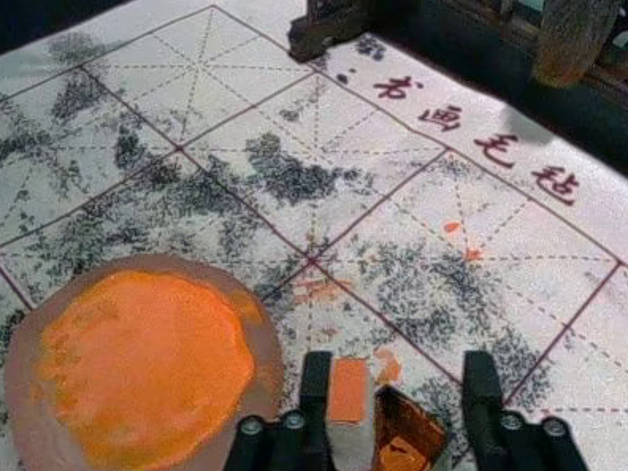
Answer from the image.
Operator: Farther one, pixel (192, 449) or pixel (186, 110)? Tell me briefly.
Robot: pixel (186, 110)
Operator: Estimate depth: the ink dish at (146, 373). Tell me briefly.
Robot: Roughly 0.230 m.
Operator: Give the 3D distance separating pixel (192, 449) and the ink dish at (146, 373). Tell me briefly.
Robot: Just about 0.033 m.
Operator: closest to cam between pixel (527, 459) and pixel (16, 376)? Tell me briefly.
Robot: Looks like pixel (527, 459).
Operator: Report the depth value at pixel (162, 40). Tell me briefly.
Robot: 0.385 m.
Operator: does pixel (154, 65) exceed 0.58 m in distance from the camera
(yes/no)
Robot: No.
